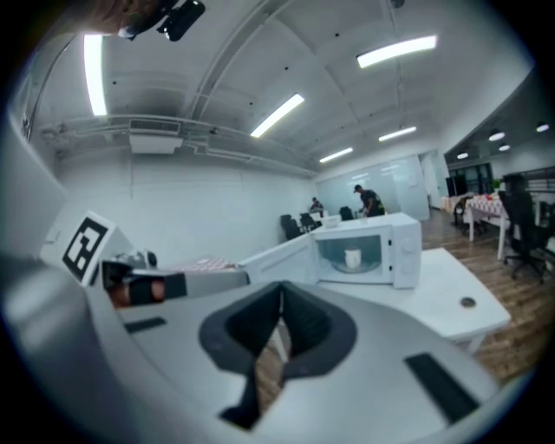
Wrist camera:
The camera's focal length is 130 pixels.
<question>distance from camera to the spot at pixel (320, 145) (feet)? Tell me briefly.</question>
<answer>Somewhere near 15.3 feet.</answer>
<question>Next: the cup at (352, 258) or the spot at pixel (244, 159), which is closer to the camera? Tell me briefly.</question>
<answer>The cup at (352, 258), it seems.</answer>
<question>Does the spot at pixel (264, 280) appear closer to the camera than the spot at pixel (319, 124) in this picture?</question>
<answer>Yep.</answer>
<question>In terms of distance to the camera, which is greater: the spot at pixel (382, 231) or the spot at pixel (290, 213)? Tell me briefly.</question>
<answer>I'd go with the spot at pixel (290, 213).</answer>
<question>depth from camera for the spot at pixel (316, 212)
In feet, please. Tell me briefly.</question>
<answer>Approximately 14.7 feet.</answer>
<question>Length of the straight line joining the cup at (352, 258) and the spot at pixel (320, 145) (feet)? Tell me briefly.</question>
<answer>About 17.5 feet, straight-line.</answer>
